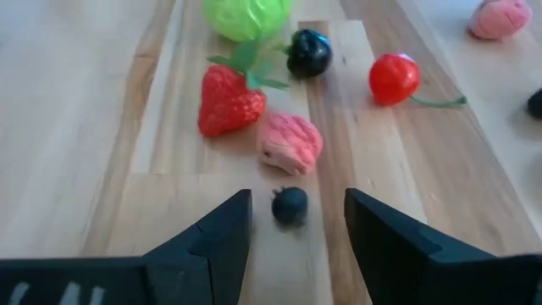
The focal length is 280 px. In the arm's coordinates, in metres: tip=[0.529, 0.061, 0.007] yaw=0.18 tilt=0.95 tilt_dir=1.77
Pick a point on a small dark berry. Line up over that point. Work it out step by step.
Small dark berry: pixel (289, 206)
Going straight down, the gripper lands at: (302, 199)
Offset right in the picture: about -0.006 m
Offset up in the picture: about -0.004 m
Picture right, in the arm's axes = (cos(yaw), sin(yaw)) = (cos(0.18), sin(0.18)) = (0.984, 0.179)
Picture up, in the arm's axes = (-sin(yaw), cos(yaw)) = (-0.179, 0.984)
Move = offset right * picture right + offset up * picture up = -0.006 * (0.984, 0.179) + (-0.004) * (-0.179, 0.984) = (-0.005, -0.005) m
New position = tip + move = (0.529, 0.061) + (-0.005, -0.005) = (0.524, 0.056) m
Distance to move = sqrt((-0.005)^2 + (-0.005)^2) = 0.007 m
Lined up already (within 0.02 m)? 0.007 < 0.02, so yes
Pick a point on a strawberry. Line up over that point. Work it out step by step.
Strawberry: pixel (229, 100)
Going straight down, the gripper lands at: (302, 199)
Offset right in the picture: about -0.031 m
Offset up in the picture: about 0.038 m
Picture right, in the arm's axes = (cos(yaw), sin(yaw)) = (cos(0.18), sin(0.18)) = (0.984, 0.179)
Picture up, in the arm's axes = (-sin(yaw), cos(yaw)) = (-0.179, 0.984)
Move = offset right * picture right + offset up * picture up = -0.031 * (0.984, 0.179) + 0.038 * (-0.179, 0.984) = (-0.037, 0.032) m
New position = tip + move = (0.529, 0.061) + (-0.037, 0.032) = (0.492, 0.093) m
Distance to move = sqrt((-0.037)^2 + 0.032^2) = 0.049 m
Lined up already (within 0.02 m)? 0.049 >= 0.02, so no
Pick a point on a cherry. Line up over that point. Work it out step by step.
Cherry: pixel (395, 78)
Going straight down, the gripper lands at: (302, 199)
Offset right in the picture: about 0.047 m
Offset up in the picture: about 0.058 m
Picture right, in the arm's axes = (cos(yaw), sin(yaw)) = (cos(0.18), sin(0.18)) = (0.984, 0.179)
Picture up, in the arm's axes = (-sin(yaw), cos(yaw)) = (-0.179, 0.984)
Move = offset right * picture right + offset up * picture up = 0.047 * (0.984, 0.179) + 0.058 * (-0.179, 0.984) = (0.036, 0.065) m
New position = tip + move = (0.529, 0.061) + (0.036, 0.065) = (0.565, 0.126) m
Distance to move = sqrt(0.036^2 + 0.065^2) = 0.074 m
Lined up already (within 0.02 m)? 0.074 >= 0.02, so no
